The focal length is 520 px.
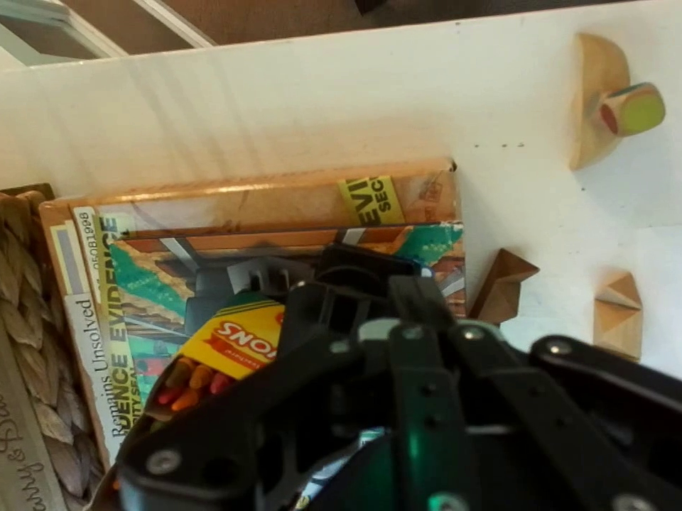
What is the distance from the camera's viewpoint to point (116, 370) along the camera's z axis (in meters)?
0.33

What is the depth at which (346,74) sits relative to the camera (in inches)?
12.35

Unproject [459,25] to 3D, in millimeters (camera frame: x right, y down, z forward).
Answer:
(66, -130, 298)

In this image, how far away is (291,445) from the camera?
108 mm

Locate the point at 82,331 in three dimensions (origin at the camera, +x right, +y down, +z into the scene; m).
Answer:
(-0.167, 0.049, 0.329)

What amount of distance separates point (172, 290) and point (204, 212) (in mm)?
51

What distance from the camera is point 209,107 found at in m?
0.33

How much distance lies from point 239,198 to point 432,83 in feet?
0.43

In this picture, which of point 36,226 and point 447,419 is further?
point 36,226

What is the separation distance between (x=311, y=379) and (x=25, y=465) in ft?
0.95

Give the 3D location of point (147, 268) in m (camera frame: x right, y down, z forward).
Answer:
(-0.114, 0.008, 0.302)

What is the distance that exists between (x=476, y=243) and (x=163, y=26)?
3.924 feet

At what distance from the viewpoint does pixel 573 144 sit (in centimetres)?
30.6

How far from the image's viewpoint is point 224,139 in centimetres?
33.5

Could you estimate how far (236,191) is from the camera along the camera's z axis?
0.951ft

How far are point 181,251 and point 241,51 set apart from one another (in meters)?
0.13

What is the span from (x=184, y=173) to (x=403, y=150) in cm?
14.5

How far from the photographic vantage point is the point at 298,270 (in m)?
0.29

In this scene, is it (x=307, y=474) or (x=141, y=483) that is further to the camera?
(x=307, y=474)

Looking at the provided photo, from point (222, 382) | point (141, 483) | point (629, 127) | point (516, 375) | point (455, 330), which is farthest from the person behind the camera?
point (629, 127)

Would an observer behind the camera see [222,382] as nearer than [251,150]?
Yes

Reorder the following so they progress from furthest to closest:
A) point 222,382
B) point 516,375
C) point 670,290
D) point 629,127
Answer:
1. point 670,290
2. point 629,127
3. point 222,382
4. point 516,375

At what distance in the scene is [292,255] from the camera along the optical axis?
0.29 meters
